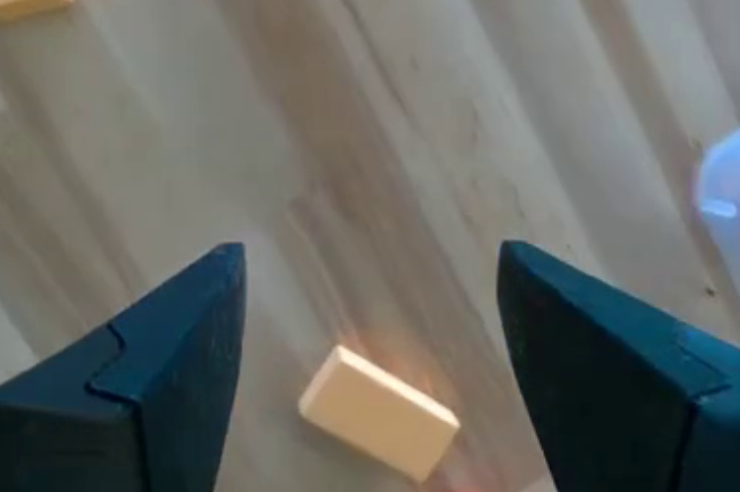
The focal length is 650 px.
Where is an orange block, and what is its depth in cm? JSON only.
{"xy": [379, 409], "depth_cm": 26.3}
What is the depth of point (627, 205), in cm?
28.8
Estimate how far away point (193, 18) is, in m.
0.252
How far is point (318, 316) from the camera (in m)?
0.271
